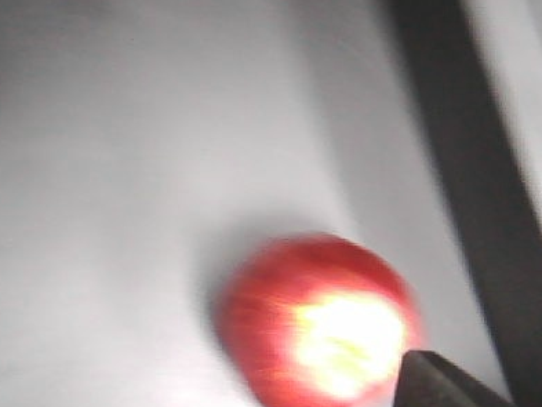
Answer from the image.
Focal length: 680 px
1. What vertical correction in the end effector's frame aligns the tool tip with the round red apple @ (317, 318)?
1.8 inches down
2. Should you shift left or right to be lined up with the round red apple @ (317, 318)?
right
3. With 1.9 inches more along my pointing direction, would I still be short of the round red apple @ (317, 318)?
yes
